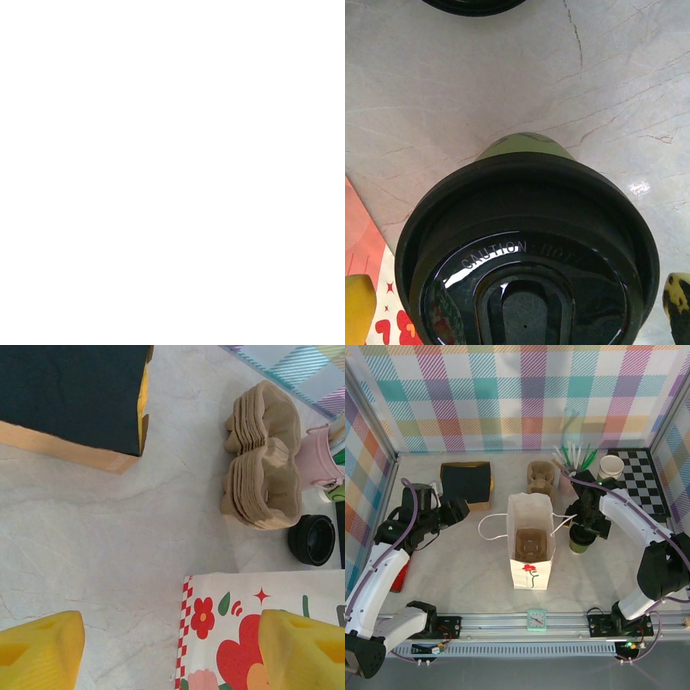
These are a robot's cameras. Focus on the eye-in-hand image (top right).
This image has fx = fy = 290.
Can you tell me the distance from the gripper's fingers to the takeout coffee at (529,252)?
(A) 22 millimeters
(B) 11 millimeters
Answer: (A) 22 millimeters
